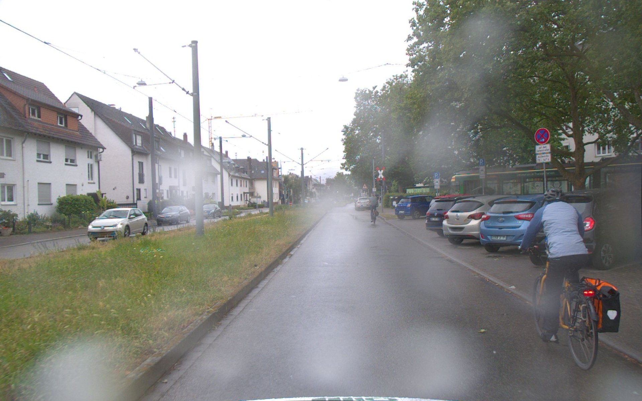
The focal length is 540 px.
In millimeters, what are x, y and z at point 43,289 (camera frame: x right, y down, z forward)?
(-4072, 1267, 7790)

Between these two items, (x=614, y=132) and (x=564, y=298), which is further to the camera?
(x=614, y=132)

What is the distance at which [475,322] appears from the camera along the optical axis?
22.8 feet

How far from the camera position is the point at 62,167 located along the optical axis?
41.2m

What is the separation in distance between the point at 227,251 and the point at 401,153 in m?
55.8

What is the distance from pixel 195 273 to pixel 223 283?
942 millimetres

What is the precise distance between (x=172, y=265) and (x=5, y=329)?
4.11 meters

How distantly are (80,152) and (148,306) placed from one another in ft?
138

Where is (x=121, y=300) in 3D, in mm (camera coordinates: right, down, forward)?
(-2580, 1247, 6819)

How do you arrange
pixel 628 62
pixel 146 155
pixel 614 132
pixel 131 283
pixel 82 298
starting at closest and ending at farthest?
pixel 82 298
pixel 131 283
pixel 628 62
pixel 614 132
pixel 146 155

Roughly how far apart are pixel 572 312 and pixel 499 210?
367 inches

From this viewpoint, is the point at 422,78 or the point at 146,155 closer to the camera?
the point at 422,78

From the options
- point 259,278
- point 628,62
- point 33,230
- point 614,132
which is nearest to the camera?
point 259,278

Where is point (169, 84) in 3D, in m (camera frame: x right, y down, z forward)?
(-5.75, -3.95, 19.83)

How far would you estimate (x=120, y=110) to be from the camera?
7122 cm

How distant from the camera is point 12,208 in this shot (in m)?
34.7

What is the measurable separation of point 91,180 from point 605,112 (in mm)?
40443

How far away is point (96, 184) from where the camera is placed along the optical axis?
4684cm

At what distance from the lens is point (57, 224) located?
115ft

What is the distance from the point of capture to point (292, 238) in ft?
62.1

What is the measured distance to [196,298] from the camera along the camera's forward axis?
24.6 ft

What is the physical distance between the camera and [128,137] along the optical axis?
56.4 m

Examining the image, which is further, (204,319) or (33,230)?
(33,230)
